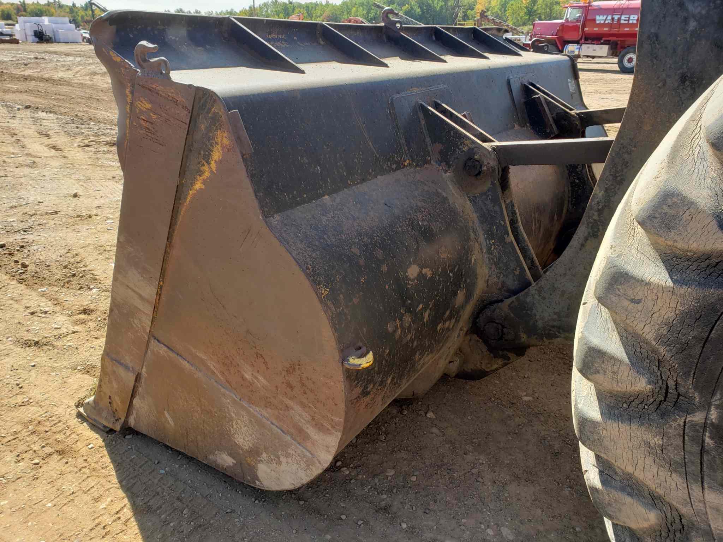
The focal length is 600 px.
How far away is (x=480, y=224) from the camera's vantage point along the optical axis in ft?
6.48

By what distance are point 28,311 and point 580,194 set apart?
118 inches

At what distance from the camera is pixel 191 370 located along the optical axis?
6.18 feet

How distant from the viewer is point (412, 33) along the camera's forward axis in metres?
3.24

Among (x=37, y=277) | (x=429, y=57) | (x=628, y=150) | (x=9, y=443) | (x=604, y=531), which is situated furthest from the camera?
(x=37, y=277)

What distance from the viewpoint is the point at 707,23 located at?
141 centimetres

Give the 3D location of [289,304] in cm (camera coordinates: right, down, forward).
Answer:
(-19, 9, 154)

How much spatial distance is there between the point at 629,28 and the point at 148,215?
21681 millimetres

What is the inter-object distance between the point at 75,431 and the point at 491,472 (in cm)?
164

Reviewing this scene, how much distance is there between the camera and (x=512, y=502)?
2049 mm

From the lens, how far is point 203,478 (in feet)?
6.93

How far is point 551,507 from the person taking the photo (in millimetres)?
2031

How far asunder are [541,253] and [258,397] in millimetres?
1550

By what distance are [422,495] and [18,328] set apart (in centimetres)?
234

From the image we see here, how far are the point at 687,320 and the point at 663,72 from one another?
734mm

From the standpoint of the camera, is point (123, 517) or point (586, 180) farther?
point (586, 180)

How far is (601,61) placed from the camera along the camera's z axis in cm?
2333

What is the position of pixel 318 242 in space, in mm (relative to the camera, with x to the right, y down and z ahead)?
(-112, -74, 1546)

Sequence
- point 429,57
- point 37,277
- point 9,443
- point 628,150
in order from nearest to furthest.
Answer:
point 628,150 < point 9,443 < point 429,57 < point 37,277

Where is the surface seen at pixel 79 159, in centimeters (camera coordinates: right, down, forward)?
(-321, -127, 679)

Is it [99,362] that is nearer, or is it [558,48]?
[99,362]

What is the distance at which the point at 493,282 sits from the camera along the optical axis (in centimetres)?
201

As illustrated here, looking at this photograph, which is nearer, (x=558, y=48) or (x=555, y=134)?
(x=555, y=134)
